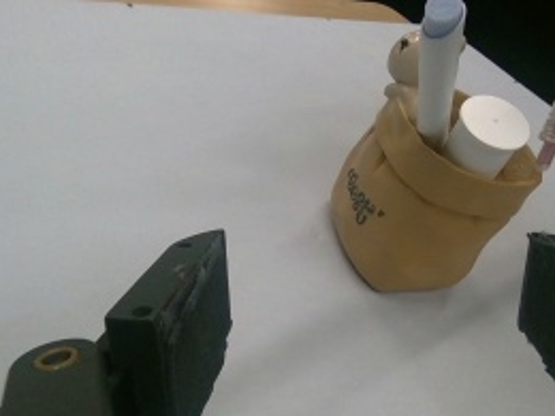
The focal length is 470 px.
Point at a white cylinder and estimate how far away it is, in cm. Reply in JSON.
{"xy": [487, 131], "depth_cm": 16.5}
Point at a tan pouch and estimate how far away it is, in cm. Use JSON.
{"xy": [421, 214], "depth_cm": 19.1}
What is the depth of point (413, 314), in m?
0.23
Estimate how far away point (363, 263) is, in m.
0.22
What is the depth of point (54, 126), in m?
0.23
